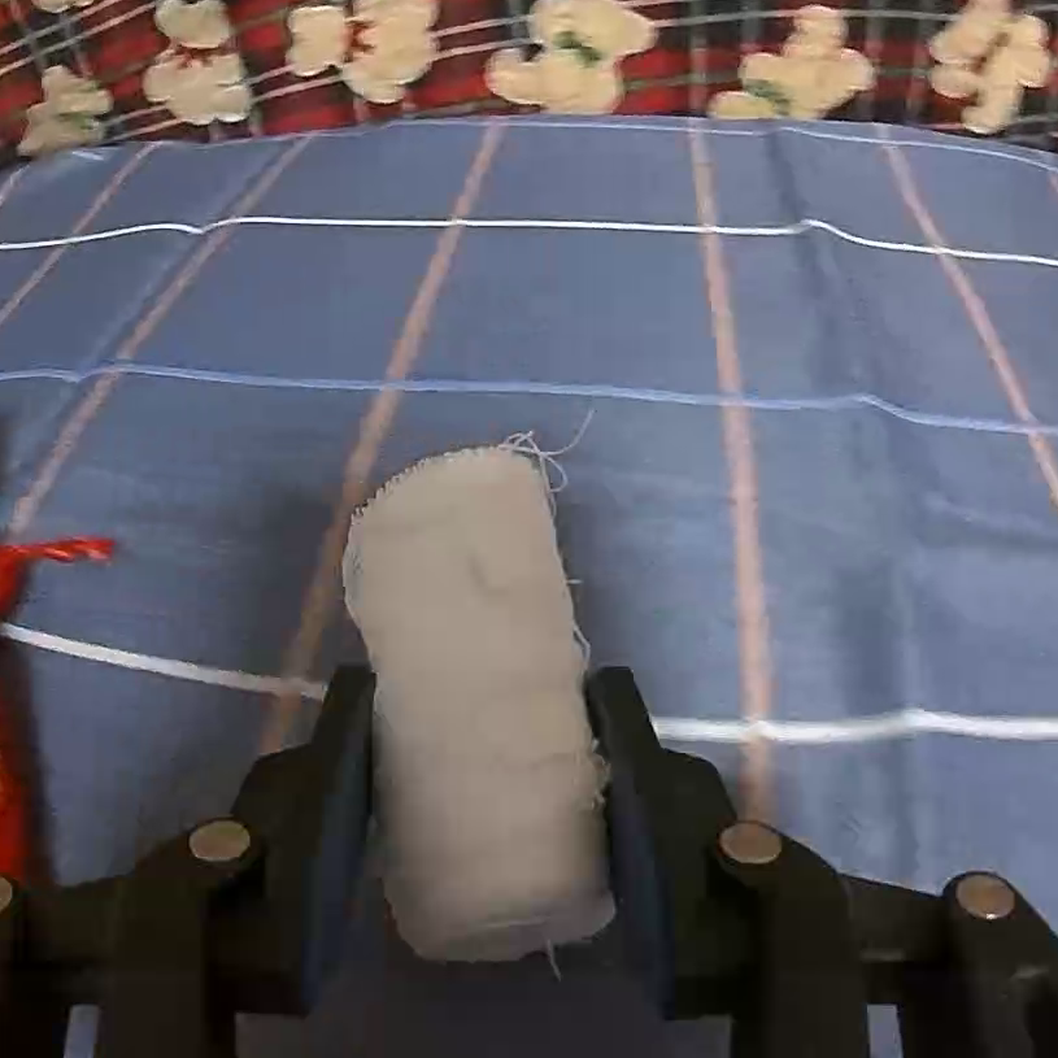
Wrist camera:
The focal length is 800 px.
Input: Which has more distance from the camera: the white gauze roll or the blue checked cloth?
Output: blue checked cloth
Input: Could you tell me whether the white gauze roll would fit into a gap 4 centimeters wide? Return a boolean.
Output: True
